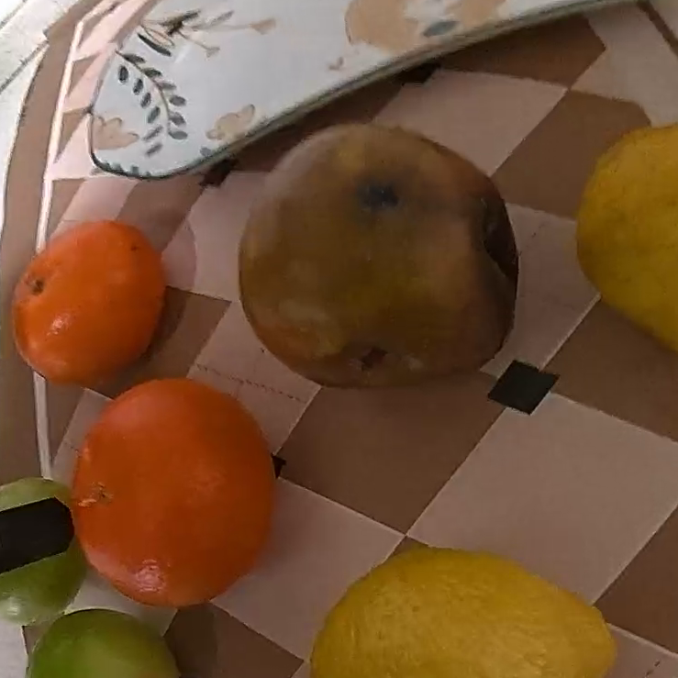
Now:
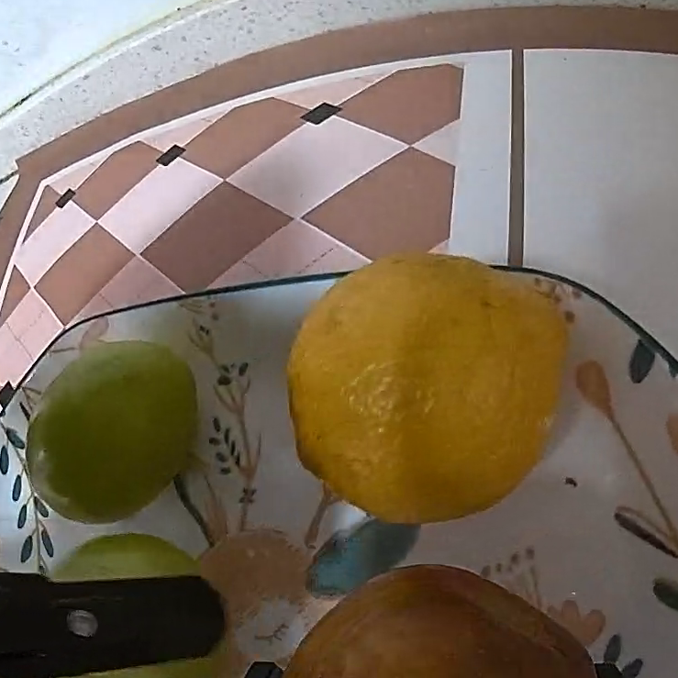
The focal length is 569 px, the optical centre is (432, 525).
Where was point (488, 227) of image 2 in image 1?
out of view
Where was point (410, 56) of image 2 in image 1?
out of view
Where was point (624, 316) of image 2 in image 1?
out of view
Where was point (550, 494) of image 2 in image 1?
out of view
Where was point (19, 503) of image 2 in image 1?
[142, 93]
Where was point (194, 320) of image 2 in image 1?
out of view
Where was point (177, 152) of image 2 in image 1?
out of view
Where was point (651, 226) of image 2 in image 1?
out of view
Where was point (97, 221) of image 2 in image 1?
out of view
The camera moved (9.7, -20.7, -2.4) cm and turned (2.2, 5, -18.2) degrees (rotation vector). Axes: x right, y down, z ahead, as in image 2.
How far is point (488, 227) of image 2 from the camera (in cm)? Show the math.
Same point in image 1: out of view, so can't triangulate
Depth ≈ 17.0 cm
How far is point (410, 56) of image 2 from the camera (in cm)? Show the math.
Same point in image 1: out of view, so can't triangulate
Depth ≈ 18.5 cm
